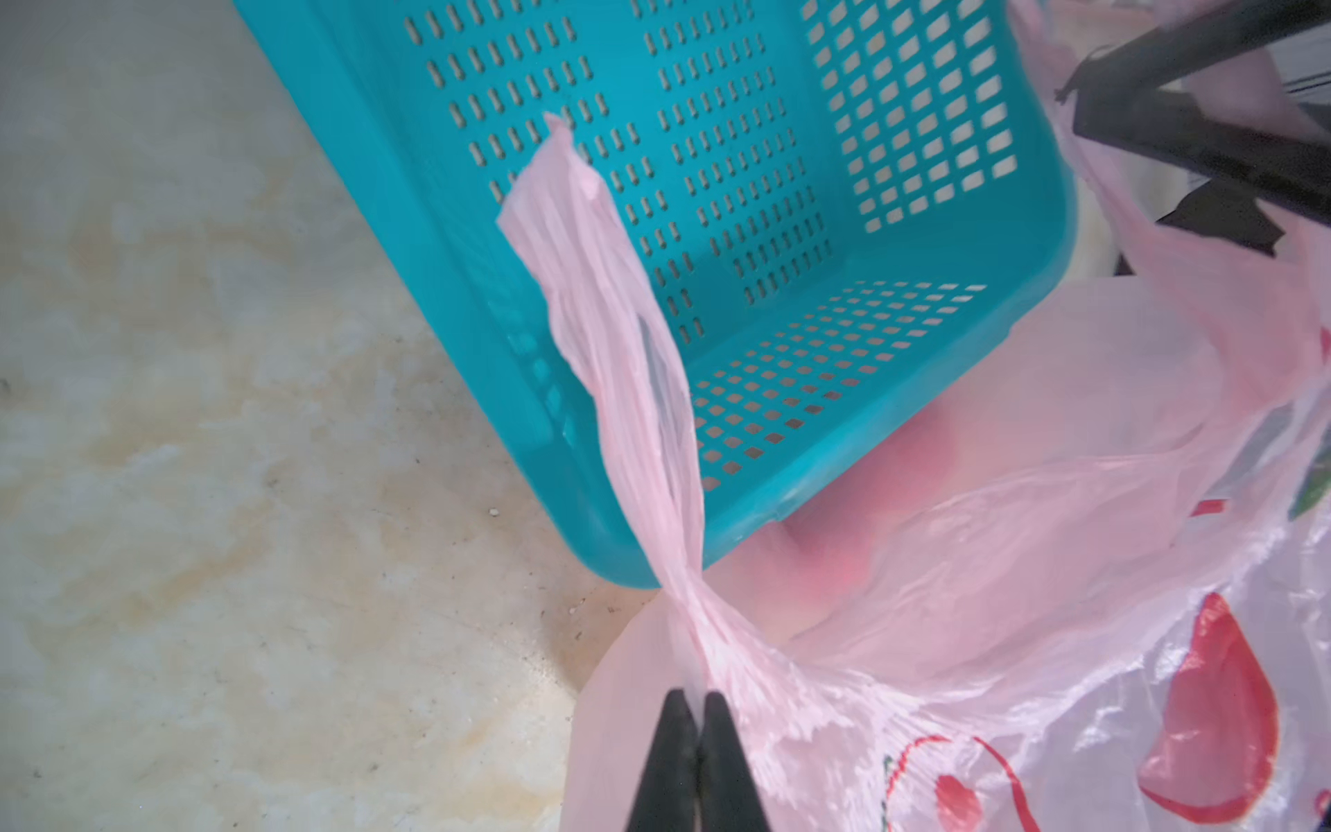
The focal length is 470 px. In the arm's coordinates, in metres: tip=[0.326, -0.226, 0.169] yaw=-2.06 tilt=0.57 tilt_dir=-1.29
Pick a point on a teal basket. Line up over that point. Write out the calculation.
Teal basket: pixel (820, 148)
Where the gripper would land: (553, 521)
Offset right in the image ≈ 0.147 m
Offset up in the image ≈ 0.184 m
Image right, in the arm's axes = (cos(yaw), sin(yaw)) = (cos(-2.06), sin(-2.06)) = (-0.470, -0.883)
Image up, in the arm's axes = (-sin(yaw), cos(yaw)) = (0.883, -0.470)
Move = offset right · image right + offset up · image up = 0.147 · (-0.470, -0.883) + 0.184 · (0.883, -0.470) = (0.093, -0.216) m
Goal = tip + move = (0.326, -0.226) + (0.093, -0.216) = (0.419, -0.442) m
Length of the move = √(0.093² + (-0.216)²) = 0.235 m
Lined up to begin with (within 0.02 m)? 0.235 ≥ 0.02, so no
